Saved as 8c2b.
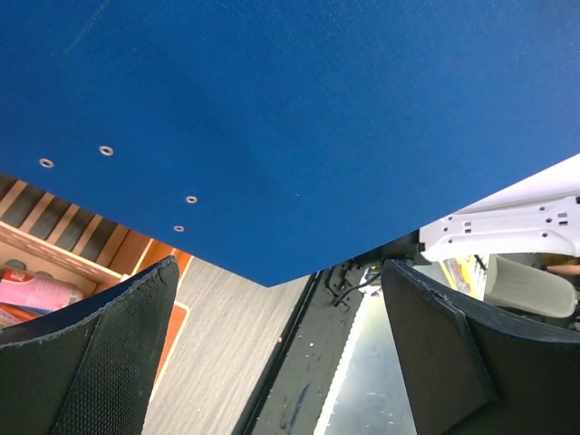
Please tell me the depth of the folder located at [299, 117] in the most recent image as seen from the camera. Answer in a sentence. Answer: The picture puts the folder located at [299, 117] in the most recent image at a depth of 17.1 cm.
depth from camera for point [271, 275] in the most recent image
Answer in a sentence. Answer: Point [271, 275] in the most recent image sits 28.1 cm from the camera.
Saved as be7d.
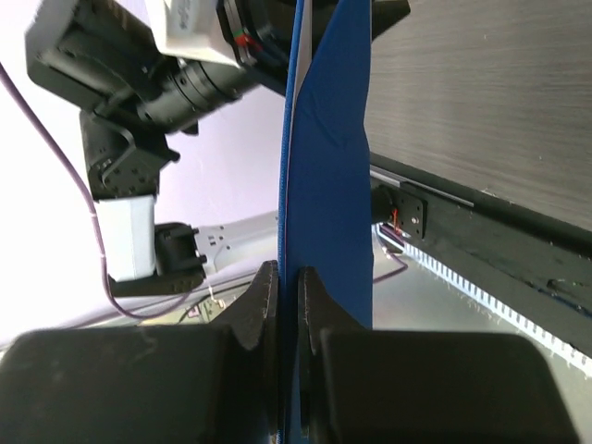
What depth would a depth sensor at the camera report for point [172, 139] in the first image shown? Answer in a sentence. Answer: Relative to the camera, point [172, 139] in the first image shown sits at a depth of 17.2 cm.
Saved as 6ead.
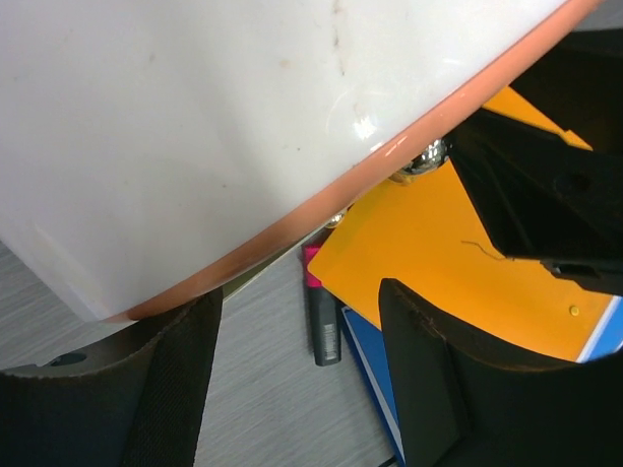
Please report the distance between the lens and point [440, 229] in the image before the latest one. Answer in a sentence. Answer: From the lens, point [440, 229] in the image before the latest one is about 53.8 cm away.
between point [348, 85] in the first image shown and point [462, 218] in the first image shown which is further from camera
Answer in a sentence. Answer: Between point [348, 85] in the first image shown and point [462, 218] in the first image shown, the greater distance from the camera belongs to point [462, 218] in the first image shown.
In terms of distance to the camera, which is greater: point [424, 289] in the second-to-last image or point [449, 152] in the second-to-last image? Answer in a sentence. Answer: Of point [424, 289] in the second-to-last image and point [449, 152] in the second-to-last image, the more distant from the viewpoint is point [424, 289] in the second-to-last image.
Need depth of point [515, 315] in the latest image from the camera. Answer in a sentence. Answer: The distance from the camera to point [515, 315] in the latest image is 34.0 cm.
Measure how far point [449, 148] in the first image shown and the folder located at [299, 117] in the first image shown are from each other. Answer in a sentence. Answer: The real-world distance between point [449, 148] in the first image shown and the folder located at [299, 117] in the first image shown is approximately 8.7 cm.
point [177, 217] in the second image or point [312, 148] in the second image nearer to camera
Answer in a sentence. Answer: Between point [177, 217] in the second image and point [312, 148] in the second image, the one more in the foreground is point [312, 148] in the second image.
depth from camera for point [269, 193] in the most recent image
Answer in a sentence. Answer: From where the picture was taken, point [269, 193] in the most recent image is about 8.6 cm away.
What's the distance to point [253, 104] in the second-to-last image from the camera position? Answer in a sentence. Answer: Looking through the camera, point [253, 104] in the second-to-last image is about 81.1 cm away.
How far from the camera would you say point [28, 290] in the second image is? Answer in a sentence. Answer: Relative to the camera, point [28, 290] in the second image sits at a depth of 76.1 cm.
